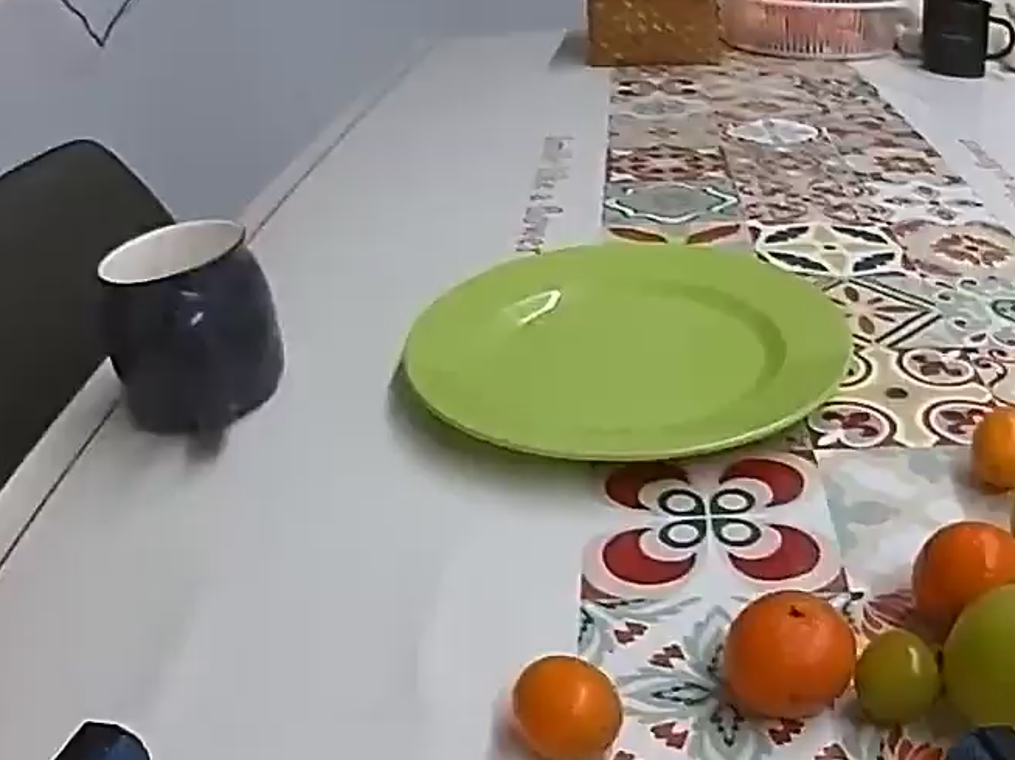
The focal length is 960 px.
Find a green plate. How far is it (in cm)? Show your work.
Pixel: (613, 355)
Endpoints: (404, 352), (849, 352)
Span in the image = 849 − 404 = 445 px
Real span ≈ 21.7 cm
Distance from the camera = focal length × real span / span in the image = 960 × 21.7 / 445 = 46.8 cm
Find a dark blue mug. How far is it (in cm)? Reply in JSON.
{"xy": [190, 321], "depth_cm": 41.1}
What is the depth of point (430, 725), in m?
0.301
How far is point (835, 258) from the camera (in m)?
0.571
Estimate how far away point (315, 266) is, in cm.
62.6
